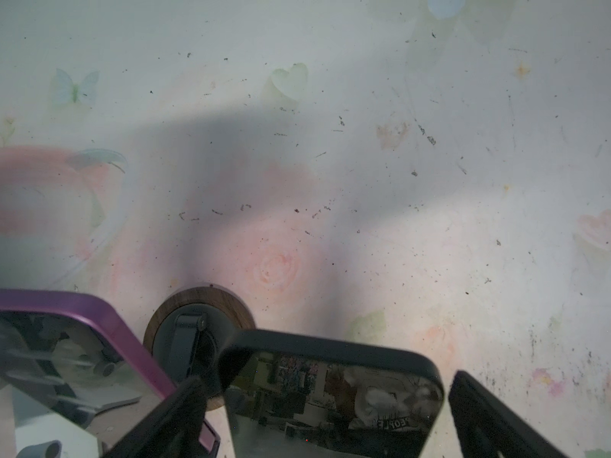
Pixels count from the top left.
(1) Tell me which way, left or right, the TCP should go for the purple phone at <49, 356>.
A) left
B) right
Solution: A
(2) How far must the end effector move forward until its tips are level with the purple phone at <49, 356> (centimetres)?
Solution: 0.7cm
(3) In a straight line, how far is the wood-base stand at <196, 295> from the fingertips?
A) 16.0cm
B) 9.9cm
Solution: A
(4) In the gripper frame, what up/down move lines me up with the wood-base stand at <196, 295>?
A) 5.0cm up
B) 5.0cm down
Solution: B
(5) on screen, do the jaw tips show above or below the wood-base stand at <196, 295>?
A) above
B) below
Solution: B
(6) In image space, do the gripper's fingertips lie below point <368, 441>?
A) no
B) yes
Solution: A
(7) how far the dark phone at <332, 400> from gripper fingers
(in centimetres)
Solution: 1.9cm
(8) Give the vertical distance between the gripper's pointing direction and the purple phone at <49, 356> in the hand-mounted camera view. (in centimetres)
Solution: 0.4cm up
